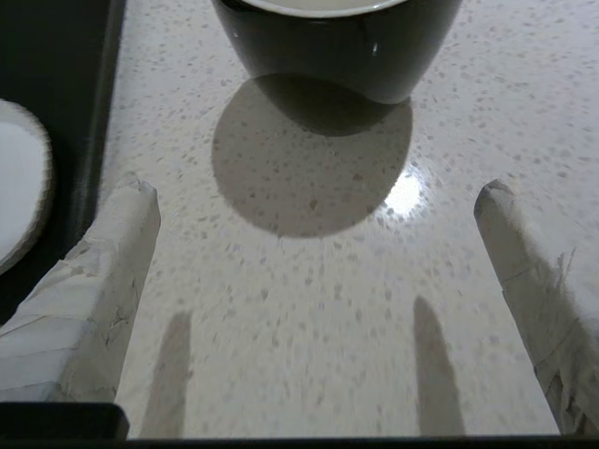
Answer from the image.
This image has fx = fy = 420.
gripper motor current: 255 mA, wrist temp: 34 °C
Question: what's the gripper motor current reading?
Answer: 255 mA

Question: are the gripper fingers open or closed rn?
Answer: The gripper fingers are open.

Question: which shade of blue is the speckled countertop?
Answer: Not blue, it's off-white.

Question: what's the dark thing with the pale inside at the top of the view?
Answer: It's a cup.

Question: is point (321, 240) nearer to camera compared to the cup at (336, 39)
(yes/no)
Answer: No

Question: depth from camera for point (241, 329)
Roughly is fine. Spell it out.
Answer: Eighteen centimetres

